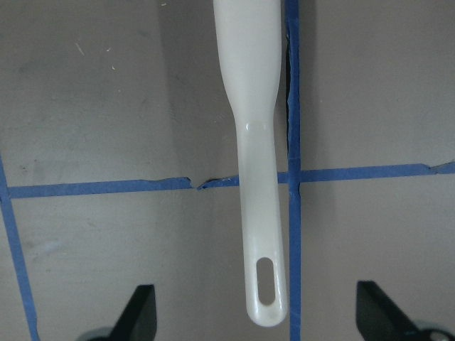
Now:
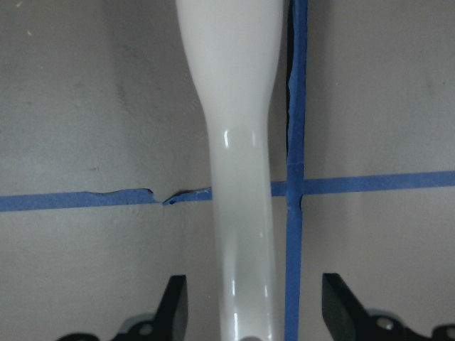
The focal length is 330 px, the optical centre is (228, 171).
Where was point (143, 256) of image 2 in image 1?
[180, 230]
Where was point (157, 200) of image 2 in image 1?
[193, 186]
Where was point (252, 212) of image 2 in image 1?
[263, 174]
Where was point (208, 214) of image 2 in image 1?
[230, 197]
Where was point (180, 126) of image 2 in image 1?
[211, 131]
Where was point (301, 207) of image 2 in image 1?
[299, 191]
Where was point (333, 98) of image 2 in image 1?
[319, 111]
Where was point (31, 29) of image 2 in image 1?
[115, 66]
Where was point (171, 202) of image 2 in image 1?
[204, 187]
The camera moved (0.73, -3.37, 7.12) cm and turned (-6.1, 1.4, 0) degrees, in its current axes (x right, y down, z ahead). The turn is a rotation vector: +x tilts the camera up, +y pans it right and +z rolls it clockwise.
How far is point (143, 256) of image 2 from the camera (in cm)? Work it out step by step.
Match in image 1: (180, 230)
Lens distortion: small
Without the rotation = (180, 230) rotated by (6.1, -1.4, 0) degrees = (172, 194)
Shift in y = 194 − 256 = -62 px
Pixels from centre = 194 − 171 = 23 px
Depth = (focal length × move down − pixels from centre × move ahead) / shift = (330 × (-3.37) − 23 × 7.12) / (-62) = (-1112.1 − 163.76) / (-62) = -1275.86 / (-62) = 20.6 cm
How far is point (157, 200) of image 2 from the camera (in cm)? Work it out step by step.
Match in image 1: (193, 186)
Lens distortion: small
Without the rotation = (193, 186) rotated by (6.1, -1.4, 0) degrees = (185, 151)
Shift in y = 151 − 200 = -49 px
Pixels from centre = 151 − 171 = -20 px
Depth = (focal length × move down − pixels from centre × move ahead) / shift = (330 × (-3.37) − (-20) × 7.12) / (-49) = (-1112.1 − (-142.4)) / (-49) = -969.7 / (-49) = 19.8 cm
